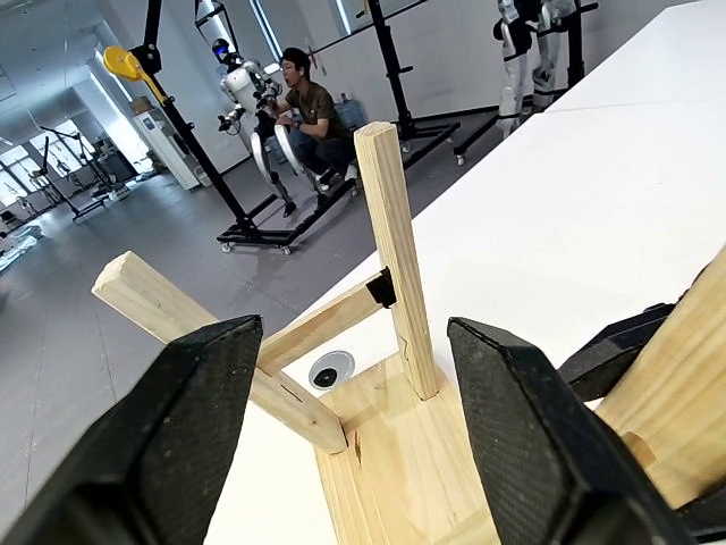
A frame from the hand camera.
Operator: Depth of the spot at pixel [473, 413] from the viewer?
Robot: 0.085 meters
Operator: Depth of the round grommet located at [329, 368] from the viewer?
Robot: 0.404 meters
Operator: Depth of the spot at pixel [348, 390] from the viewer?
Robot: 0.362 meters
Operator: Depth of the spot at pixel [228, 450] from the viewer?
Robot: 0.081 meters
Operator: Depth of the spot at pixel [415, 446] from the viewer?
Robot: 0.286 meters
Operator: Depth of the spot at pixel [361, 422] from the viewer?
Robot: 0.325 meters
